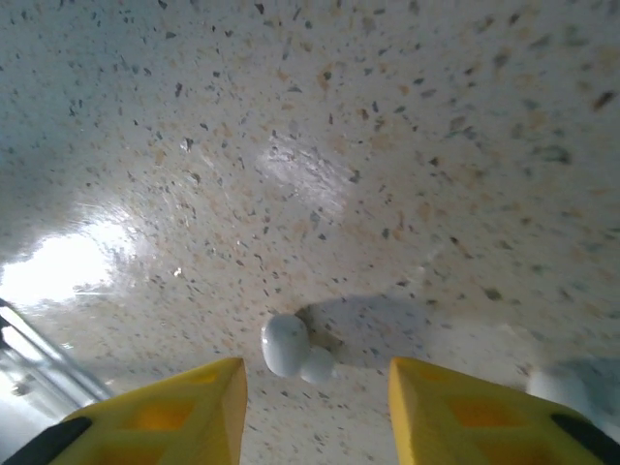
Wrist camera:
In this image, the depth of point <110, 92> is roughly 0.123 m.
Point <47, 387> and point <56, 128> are 0.209 m apart.
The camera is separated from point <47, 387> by 0.262 m.
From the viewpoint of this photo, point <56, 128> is 0.142 m away.
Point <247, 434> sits 0.174 m from the camera.
